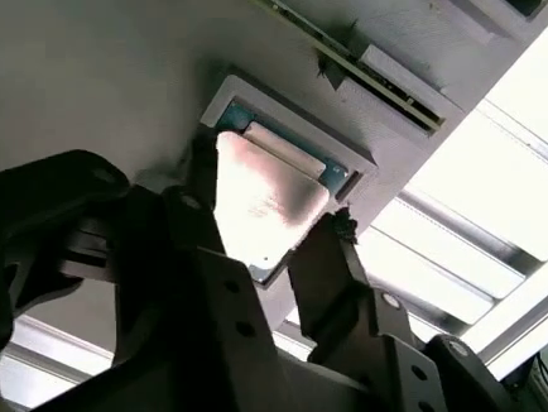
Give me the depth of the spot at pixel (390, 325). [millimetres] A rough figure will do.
It's 113 millimetres away.
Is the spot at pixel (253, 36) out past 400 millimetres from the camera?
No.
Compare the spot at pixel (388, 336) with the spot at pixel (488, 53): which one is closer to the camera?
The spot at pixel (388, 336) is closer.
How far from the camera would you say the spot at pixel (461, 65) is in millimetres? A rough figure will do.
It's roughly 164 millimetres from the lens.
